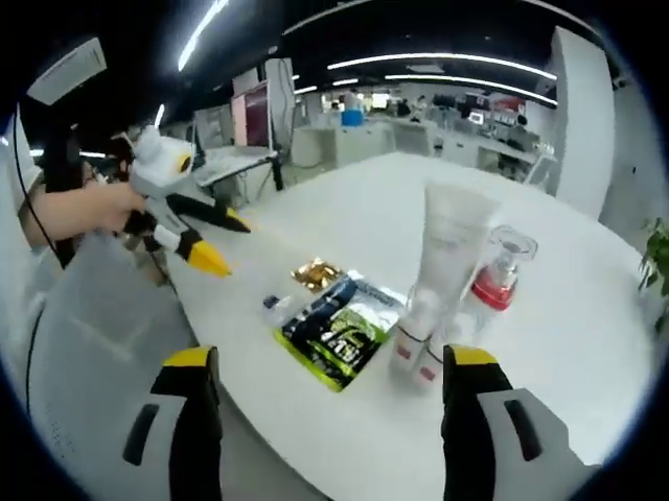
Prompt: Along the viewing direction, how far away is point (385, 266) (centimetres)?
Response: 36.2 centimetres

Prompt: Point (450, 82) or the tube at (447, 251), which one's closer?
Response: The tube at (447, 251)

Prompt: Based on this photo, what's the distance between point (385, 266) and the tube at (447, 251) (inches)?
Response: 8.1 inches

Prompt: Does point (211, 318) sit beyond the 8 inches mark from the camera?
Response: Yes

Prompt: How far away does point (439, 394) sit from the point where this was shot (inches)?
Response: 7.1 inches

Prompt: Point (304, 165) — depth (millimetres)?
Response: 3500 millimetres

